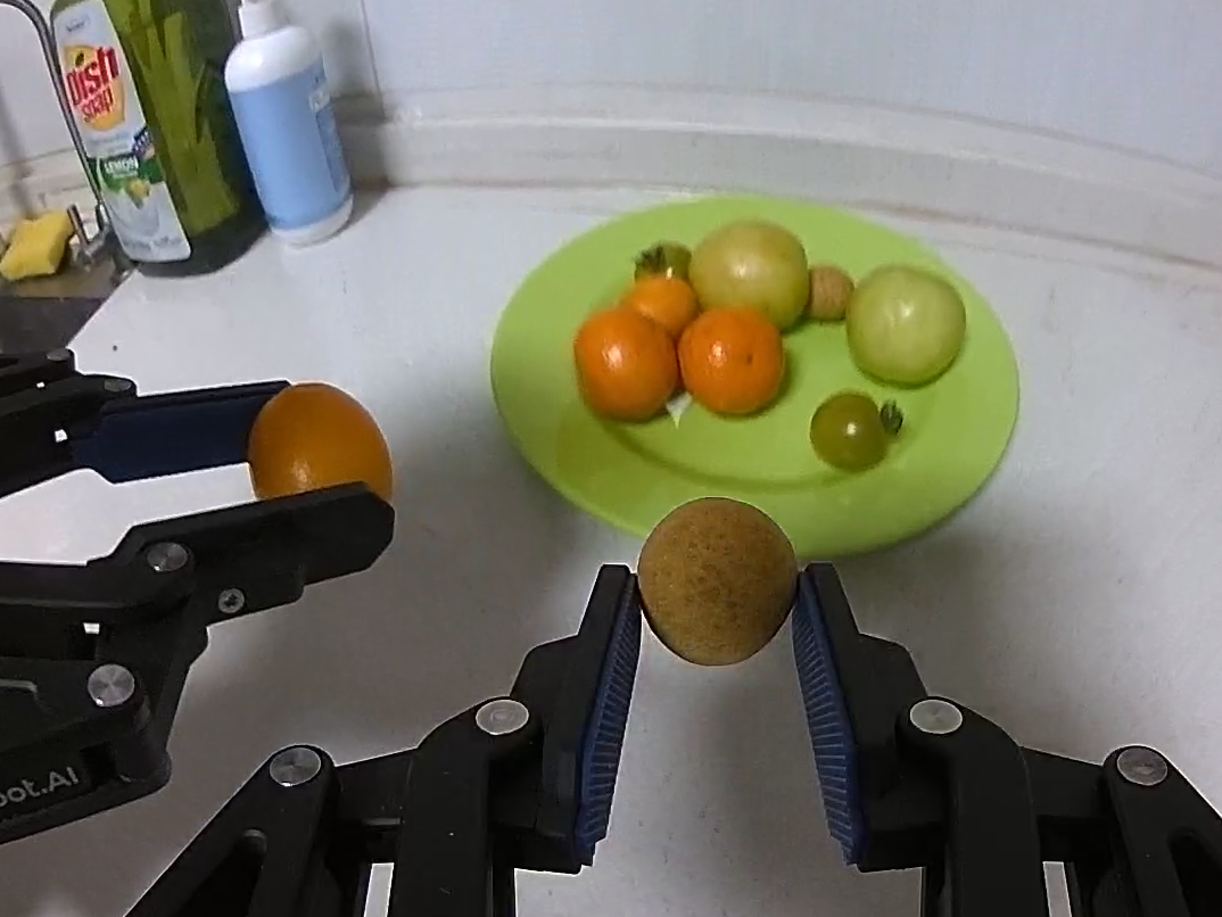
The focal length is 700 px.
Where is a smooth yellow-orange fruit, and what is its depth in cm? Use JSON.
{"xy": [316, 437], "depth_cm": 12.3}
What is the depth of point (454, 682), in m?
0.20
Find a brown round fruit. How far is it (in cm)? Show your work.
Position in the image: (715, 570)
Edges: (664, 643), (766, 516)
Span in pixels = √((766 - 664)² + (643 - 516)²) = 163 px
Physical span ≈ 2.7 cm
Distance = focal length · physical span / span in pixels = 700 · 2.7 / 163 = 11.6 cm
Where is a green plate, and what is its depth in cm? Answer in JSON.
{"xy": [626, 473], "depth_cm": 24.4}
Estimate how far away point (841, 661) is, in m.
0.09
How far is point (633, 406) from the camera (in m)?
0.26
